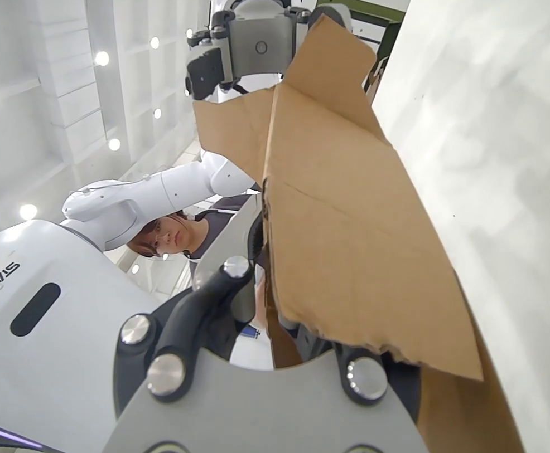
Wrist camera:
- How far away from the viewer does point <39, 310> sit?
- about 12.8 inches
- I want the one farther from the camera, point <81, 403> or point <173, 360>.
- point <81, 403>
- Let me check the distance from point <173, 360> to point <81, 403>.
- about 15.2 inches
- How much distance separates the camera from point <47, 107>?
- about 154.0 inches
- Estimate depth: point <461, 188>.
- about 10.4 inches
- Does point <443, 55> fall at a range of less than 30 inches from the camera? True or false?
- true
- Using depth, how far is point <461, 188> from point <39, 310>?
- about 20.0 inches
